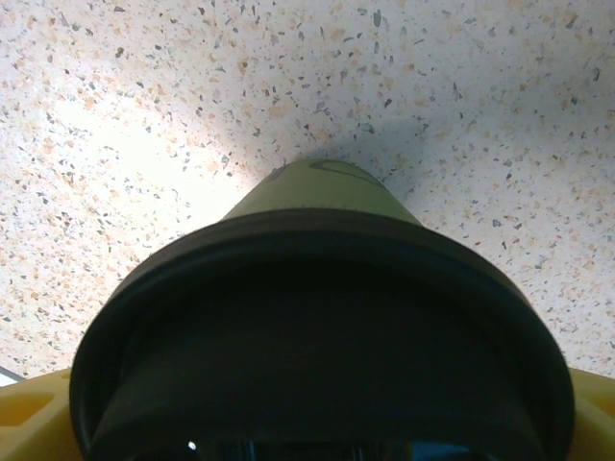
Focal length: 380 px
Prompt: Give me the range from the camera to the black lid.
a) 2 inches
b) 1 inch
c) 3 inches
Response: a)

